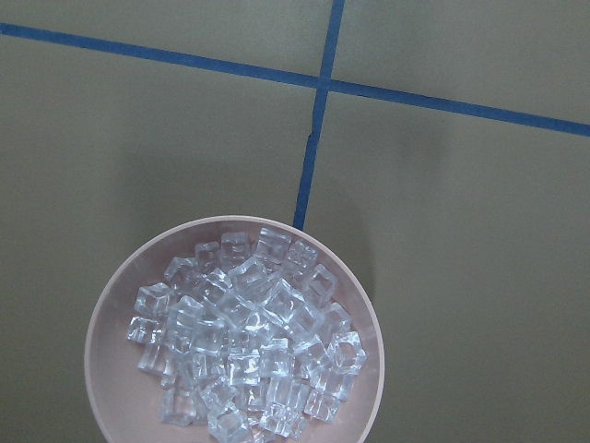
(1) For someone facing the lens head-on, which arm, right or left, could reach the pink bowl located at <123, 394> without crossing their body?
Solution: right
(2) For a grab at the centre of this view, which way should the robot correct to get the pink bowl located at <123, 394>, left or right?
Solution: left
